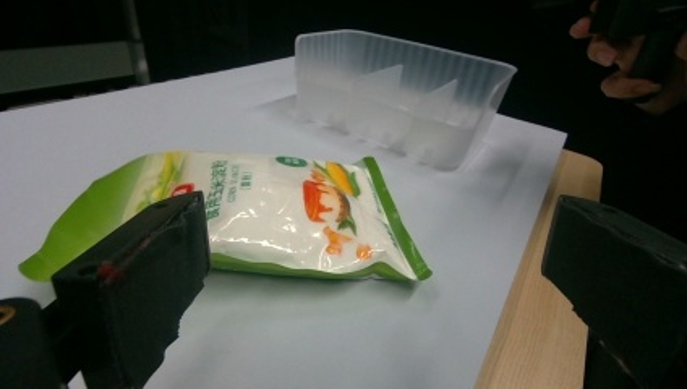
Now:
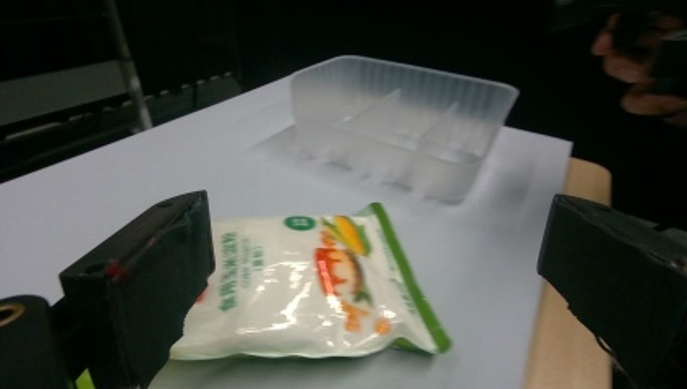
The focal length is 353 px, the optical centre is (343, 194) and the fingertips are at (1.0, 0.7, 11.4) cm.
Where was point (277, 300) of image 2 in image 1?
[261, 218]
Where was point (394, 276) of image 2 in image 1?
[381, 217]
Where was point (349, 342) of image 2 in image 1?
[329, 261]
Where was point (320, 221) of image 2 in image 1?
[312, 163]
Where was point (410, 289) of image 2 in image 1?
[395, 230]
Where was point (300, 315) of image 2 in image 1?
[283, 232]
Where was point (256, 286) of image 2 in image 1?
[242, 202]
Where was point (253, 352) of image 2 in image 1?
[232, 256]
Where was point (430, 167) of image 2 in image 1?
[425, 133]
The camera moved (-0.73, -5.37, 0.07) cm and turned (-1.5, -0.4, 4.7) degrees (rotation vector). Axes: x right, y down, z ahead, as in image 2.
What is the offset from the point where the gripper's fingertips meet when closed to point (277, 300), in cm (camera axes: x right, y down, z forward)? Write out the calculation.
Same point in image 1: (261, 218)
Lens distortion: small
Without the rotation = (261, 218) rotated by (1.5, 0.4, -4.7) degrees = (266, 215)
Disparity in y = 215 - 300 = -85 px
Pixels from centre = 215 - 194 = 21 px
Depth = (focal length * move down - pixels from centre * move ahead) / disparity = (353 * (-5.37) - 21 * 0.07) / (-85) = (-1895.61 - 1.47) / (-85) = -1897.08 / (-85) = 22.3 cm
Right of the camera = (x - centre x) * depth / focal length = (277 - 343) * 22.3 / 353 = -4.2 cm
Down from the camera = (y - centre y) * depth / focal length = (300 - 194) * 22.3 / 353 = 6.7 cm
Offset = (right, down, depth) - fingertips = (-4.2, 6.7, 22.3) - (1.0, 0.7, 11.4) = (-5.2, 6.0, 10.9) cm
Is that point where the fingertips would close? no
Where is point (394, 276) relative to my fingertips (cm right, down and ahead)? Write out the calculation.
Same point in image 1: (381, 217)
Lens distortion: small
Without the rotation = (381, 217) rotated by (1.5, 0.4, -4.7) degrees = (385, 204)
Disparity in y = 204 - 276 = -72 px
Pixels from centre = 204 - 194 = 10 px
Depth = (focal length * move down - pixels from centre * move ahead) / disparity = (353 * (-5.37) - 10 * 0.07) / (-72) = (-1895.61 - 0.7) / (-72) = -1896.31 / (-72) = 26.3 cm
Right of the camera = (x - centre x) * depth / focal length = (394 - 343) * 26.3 / 353 = 3.8 cm
Down from the camera = (y - centre y) * depth / focal length = (276 - 194) * 26.3 / 353 = 6.1 cm
Offset = (right, down, depth) - fingertips = (3.8, 6.1, 26.3) - (1.0, 0.7, 11.4) = (2.8, 5.4, 14.9) cm
Is that point where the fingertips would close? no
